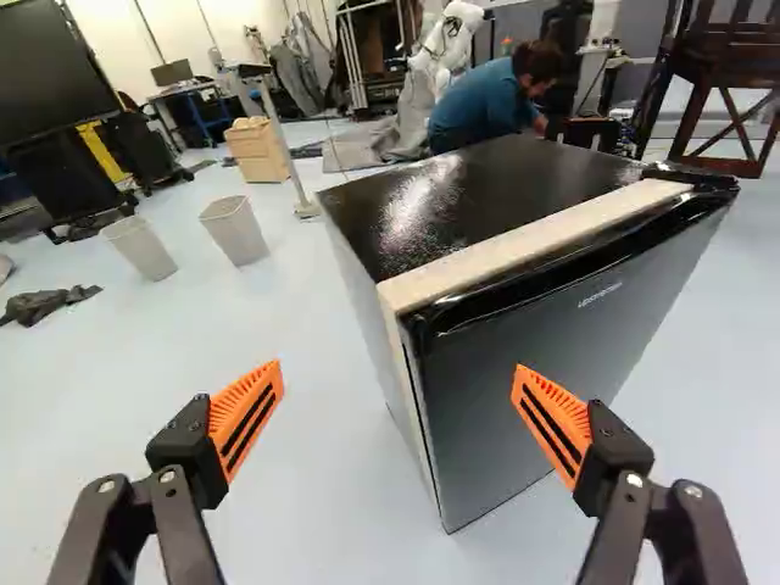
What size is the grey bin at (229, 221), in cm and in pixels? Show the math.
Real span ≈ 43.4 cm
Edge pixels: (220, 198), (245, 263)
Span in the image = √((245 - 220)² + (263 - 198)²) = 70 px
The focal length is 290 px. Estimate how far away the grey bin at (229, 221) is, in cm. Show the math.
Distance = focal length × real span / span in the image = 290 × 43.4 / 70 = 179.8 cm
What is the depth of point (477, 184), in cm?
45.0
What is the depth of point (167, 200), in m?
3.398
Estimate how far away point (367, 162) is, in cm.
318.6
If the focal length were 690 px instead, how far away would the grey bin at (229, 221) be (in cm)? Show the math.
Distance = focal length × real span / span in the image = 690 × 43.4 / 70 = 427.8 cm
